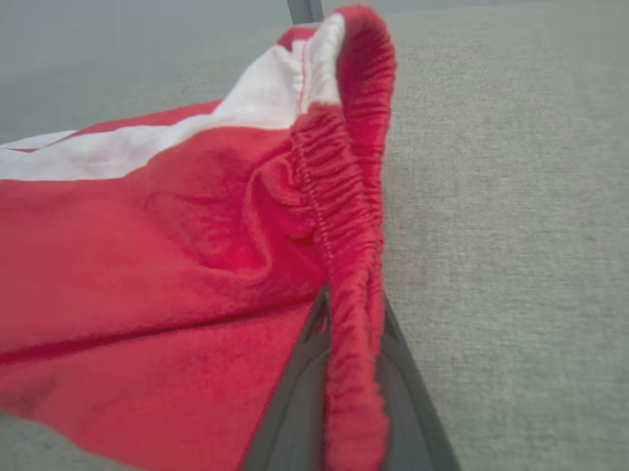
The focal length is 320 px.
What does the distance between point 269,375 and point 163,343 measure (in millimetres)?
38

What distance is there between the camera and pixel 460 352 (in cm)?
9.0

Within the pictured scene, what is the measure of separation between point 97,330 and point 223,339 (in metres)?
0.04

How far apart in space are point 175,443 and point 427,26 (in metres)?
0.27

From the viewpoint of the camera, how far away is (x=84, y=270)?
0.13 metres

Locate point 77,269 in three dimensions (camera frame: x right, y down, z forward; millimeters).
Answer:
(-90, 13, 130)

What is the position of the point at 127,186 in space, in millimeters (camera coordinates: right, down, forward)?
(-80, -21, 148)

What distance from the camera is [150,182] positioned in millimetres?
132

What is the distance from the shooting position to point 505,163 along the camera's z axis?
0.422 feet

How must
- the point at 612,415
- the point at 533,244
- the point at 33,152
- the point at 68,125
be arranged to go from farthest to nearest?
the point at 68,125, the point at 33,152, the point at 533,244, the point at 612,415

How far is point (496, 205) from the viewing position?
0.12 metres

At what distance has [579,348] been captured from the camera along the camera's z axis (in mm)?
83

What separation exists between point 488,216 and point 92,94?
0.28m

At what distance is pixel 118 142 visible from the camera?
6.34 inches

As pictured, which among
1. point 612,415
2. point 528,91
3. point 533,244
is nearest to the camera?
point 612,415

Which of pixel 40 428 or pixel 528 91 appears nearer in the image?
pixel 40 428

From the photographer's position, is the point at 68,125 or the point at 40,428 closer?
the point at 40,428

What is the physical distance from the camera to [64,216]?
0.492 feet

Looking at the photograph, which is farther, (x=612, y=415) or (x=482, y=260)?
(x=482, y=260)

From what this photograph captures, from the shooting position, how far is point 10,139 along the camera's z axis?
0.775ft

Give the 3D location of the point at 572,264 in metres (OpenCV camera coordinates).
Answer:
(0.085, 0.009, 0.098)

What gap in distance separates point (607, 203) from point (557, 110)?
5.9 centimetres

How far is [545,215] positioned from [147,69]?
0.29 metres
